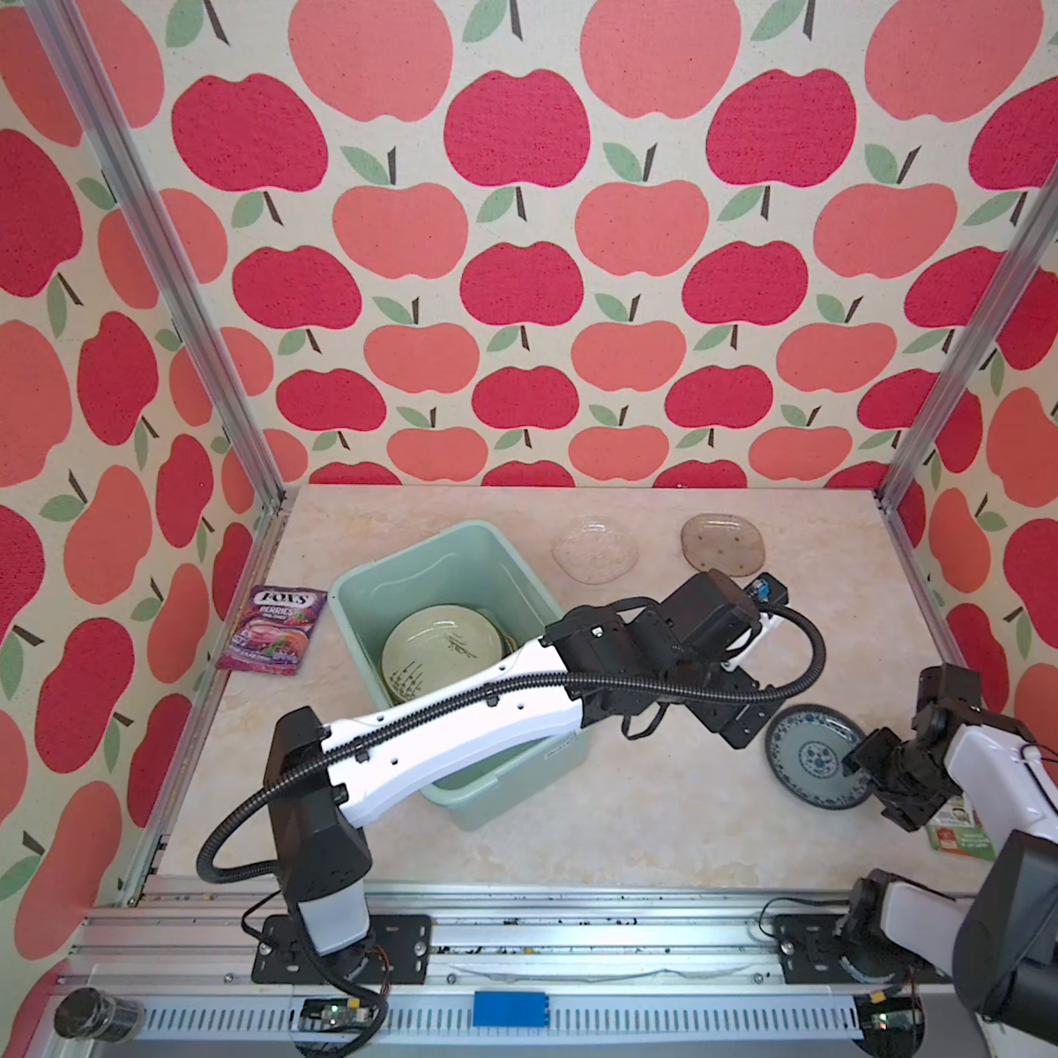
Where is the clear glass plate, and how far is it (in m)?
(592, 544), 1.154 m
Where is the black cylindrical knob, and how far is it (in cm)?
(79, 1012), 63.2 cm
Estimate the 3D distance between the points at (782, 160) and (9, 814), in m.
1.184
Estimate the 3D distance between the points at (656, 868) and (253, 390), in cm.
96.9
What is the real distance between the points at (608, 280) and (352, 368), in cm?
44.4
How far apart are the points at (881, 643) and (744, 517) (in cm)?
30.8
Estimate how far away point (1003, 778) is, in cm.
53.1
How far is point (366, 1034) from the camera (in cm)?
69.1
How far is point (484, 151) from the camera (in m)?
0.845
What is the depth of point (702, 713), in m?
0.611
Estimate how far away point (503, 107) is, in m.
0.808
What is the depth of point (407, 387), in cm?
110.5
